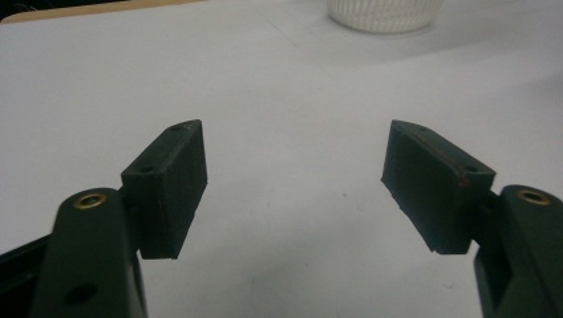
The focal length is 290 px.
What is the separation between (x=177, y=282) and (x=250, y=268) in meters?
0.03

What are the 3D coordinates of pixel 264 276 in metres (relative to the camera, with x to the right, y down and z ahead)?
(-0.007, 0.052, 0.128)

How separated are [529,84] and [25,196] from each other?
14.66 inches

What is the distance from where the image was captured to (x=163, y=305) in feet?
0.39

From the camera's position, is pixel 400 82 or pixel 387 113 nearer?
pixel 387 113

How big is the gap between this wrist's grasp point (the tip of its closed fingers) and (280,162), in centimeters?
6.7

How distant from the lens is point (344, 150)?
0.18 m

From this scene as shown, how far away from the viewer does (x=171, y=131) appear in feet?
0.32

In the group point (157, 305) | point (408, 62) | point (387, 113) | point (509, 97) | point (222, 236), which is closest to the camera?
point (157, 305)

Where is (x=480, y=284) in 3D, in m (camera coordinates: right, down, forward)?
(0.050, 0.032, 0.072)

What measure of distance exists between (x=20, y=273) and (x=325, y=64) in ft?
0.80

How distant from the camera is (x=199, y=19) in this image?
1.028ft

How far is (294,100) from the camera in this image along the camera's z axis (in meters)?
0.22

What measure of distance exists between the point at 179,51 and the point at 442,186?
9.96 inches

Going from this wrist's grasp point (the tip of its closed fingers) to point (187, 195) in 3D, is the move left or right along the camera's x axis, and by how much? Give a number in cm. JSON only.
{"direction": "left", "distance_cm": 3.4}

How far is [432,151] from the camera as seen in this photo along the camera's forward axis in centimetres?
8.5

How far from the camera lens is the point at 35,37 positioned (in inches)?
10.60

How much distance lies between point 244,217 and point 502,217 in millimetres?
108

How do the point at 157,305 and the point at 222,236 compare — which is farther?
the point at 222,236

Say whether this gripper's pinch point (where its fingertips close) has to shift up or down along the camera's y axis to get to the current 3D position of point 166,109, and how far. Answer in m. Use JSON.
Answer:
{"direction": "up", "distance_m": 0.031}

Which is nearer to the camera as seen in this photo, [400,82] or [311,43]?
[400,82]

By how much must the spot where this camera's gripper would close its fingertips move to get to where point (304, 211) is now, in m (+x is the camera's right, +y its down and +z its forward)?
(0.007, 0.032, 0.044)

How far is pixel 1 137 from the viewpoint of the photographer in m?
0.18

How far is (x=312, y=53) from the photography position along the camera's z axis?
0.879 ft

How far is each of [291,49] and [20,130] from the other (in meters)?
0.21

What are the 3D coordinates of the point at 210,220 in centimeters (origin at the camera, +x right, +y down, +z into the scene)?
(-3.6, 3.1, 14.6)

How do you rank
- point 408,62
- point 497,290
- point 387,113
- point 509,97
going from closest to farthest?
1. point 497,290
2. point 387,113
3. point 509,97
4. point 408,62
